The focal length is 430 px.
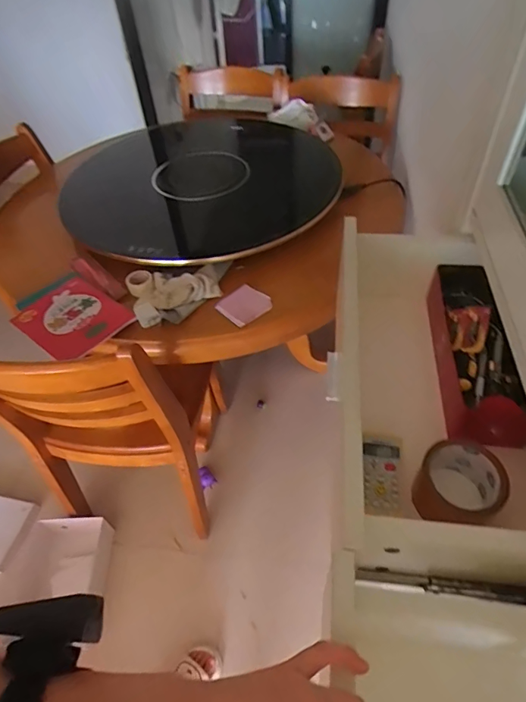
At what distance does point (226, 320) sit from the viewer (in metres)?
0.90

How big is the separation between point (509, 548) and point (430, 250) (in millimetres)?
448

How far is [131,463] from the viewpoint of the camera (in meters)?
1.12

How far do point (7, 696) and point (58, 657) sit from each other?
0.107ft

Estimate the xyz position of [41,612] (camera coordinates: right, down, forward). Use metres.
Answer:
(-0.159, 0.187, 0.311)

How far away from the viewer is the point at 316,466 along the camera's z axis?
163.8 centimetres

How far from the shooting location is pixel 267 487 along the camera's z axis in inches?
64.57

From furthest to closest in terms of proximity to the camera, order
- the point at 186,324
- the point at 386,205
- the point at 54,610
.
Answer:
1. the point at 386,205
2. the point at 186,324
3. the point at 54,610

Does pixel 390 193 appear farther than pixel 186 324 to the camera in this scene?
Yes

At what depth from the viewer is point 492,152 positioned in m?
0.59

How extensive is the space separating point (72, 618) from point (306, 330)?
2.360 feet

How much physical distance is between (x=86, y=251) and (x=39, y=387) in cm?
37.4

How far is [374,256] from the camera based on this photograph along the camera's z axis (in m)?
0.70

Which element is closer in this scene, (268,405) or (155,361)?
(155,361)

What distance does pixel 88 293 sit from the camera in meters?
0.94

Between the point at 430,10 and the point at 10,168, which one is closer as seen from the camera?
the point at 10,168

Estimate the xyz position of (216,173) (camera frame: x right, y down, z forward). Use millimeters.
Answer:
(-117, -444, 1089)

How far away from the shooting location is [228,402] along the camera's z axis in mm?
1546

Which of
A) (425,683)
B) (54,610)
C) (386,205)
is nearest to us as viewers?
(54,610)

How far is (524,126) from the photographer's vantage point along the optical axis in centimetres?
51.1

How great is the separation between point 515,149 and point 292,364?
1050mm

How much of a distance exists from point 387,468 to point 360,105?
1.34m

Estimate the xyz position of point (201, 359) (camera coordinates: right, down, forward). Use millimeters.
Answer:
(-125, 18, 891)
